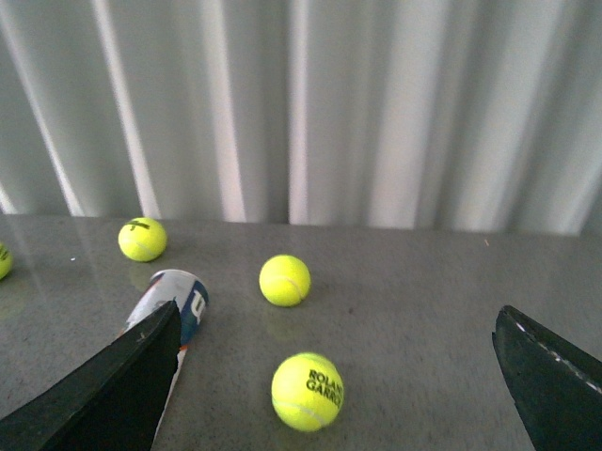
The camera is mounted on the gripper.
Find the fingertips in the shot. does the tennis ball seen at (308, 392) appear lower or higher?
lower
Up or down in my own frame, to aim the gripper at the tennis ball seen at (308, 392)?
down
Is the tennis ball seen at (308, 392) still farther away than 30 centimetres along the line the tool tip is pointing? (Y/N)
N
